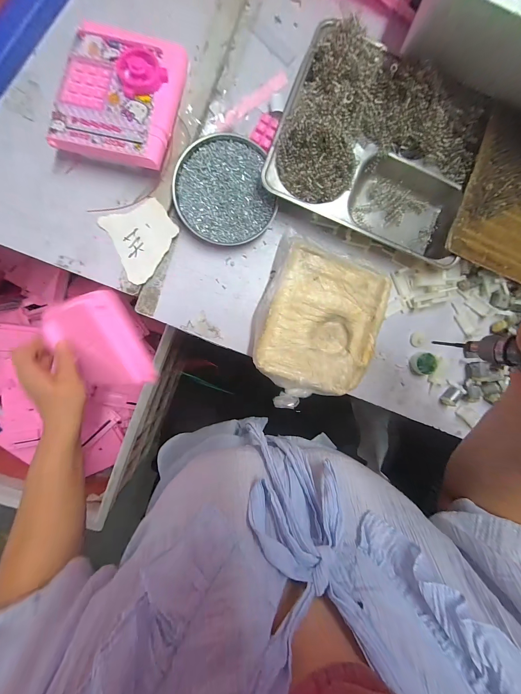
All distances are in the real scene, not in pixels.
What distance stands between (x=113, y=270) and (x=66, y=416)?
21.2cm

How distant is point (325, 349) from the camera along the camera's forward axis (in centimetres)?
37.8

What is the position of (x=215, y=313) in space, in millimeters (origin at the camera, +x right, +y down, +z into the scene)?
(-66, -49, 381)

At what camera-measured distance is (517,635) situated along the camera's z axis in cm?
17.8

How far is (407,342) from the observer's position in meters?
0.401

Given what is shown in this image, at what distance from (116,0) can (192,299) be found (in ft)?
1.269

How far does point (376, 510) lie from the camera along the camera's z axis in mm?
259

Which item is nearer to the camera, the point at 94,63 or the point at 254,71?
the point at 94,63

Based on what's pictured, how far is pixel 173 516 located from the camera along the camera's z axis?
0.803 feet

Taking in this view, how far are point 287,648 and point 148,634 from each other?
0.276 feet

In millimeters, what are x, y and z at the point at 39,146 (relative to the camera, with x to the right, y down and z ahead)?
(-289, -263, 345)

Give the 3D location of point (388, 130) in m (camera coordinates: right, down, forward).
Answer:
(0.158, -0.267, 0.325)

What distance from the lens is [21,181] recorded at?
1.139 ft

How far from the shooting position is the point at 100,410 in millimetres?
703

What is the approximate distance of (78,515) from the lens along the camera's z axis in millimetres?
357

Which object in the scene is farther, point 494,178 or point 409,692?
point 494,178

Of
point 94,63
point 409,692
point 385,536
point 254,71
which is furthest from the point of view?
point 254,71

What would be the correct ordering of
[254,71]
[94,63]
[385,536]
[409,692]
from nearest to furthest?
[409,692] < [385,536] < [94,63] < [254,71]

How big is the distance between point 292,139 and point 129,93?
0.197m

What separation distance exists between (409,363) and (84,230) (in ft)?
1.645

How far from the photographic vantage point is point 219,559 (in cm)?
19.9

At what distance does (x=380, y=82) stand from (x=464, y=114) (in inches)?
4.78

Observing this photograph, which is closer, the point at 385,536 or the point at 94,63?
the point at 385,536
